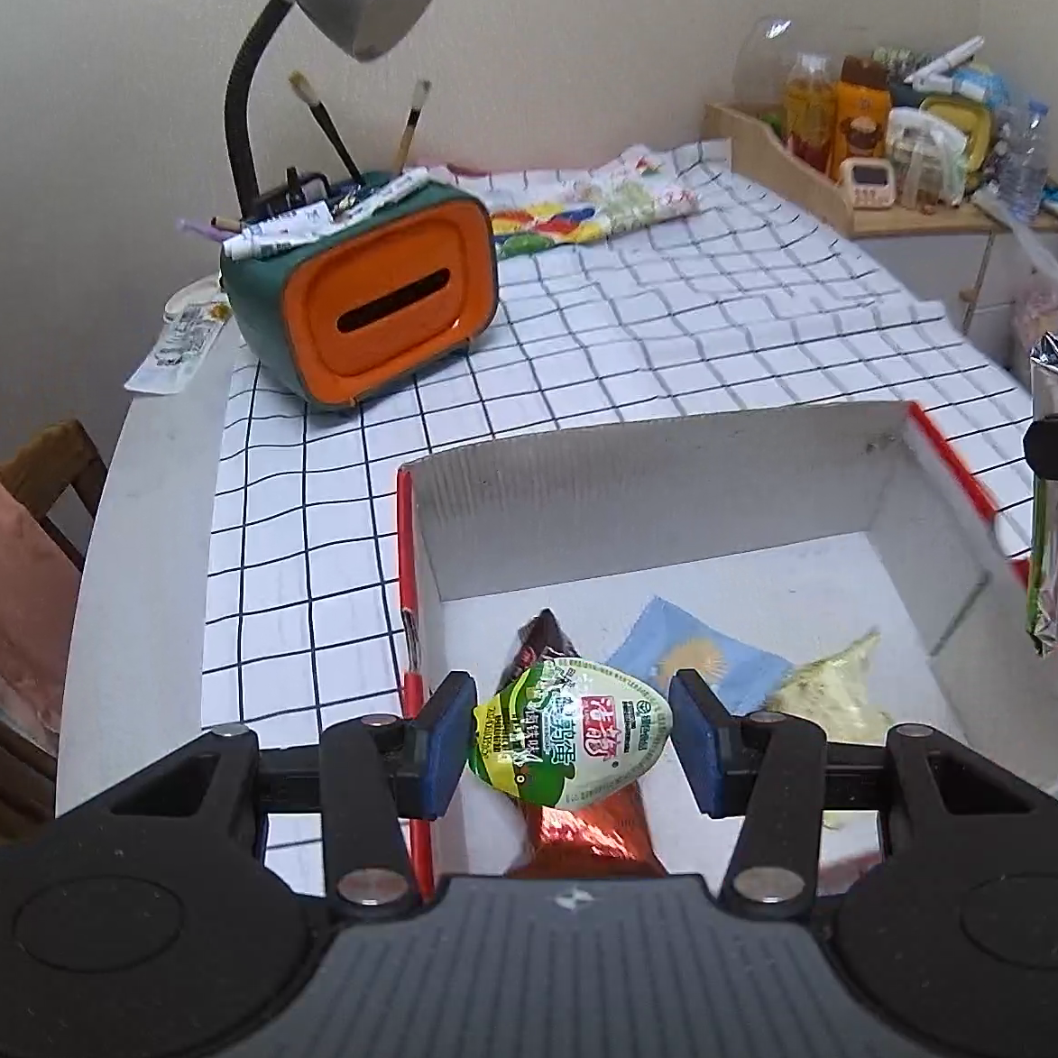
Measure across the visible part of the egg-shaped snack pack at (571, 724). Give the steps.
True span ~ 3.5 cm
Endpoints: (545, 808), (592, 662)
Apparent span = sqrt((592 - 545)**2 + (808 - 662)**2) = 153 px
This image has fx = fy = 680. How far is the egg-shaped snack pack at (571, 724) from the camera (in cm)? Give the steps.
Depth = focal length * true span / apparent span = 680 * 3.5 / 153 = 15.6 cm
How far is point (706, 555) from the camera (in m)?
0.397
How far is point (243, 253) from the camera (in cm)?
41.7
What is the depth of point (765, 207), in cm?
74.4
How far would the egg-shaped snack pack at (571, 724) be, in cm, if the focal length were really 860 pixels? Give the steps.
Depth = focal length * true span / apparent span = 860 * 3.5 / 153 = 19.7 cm
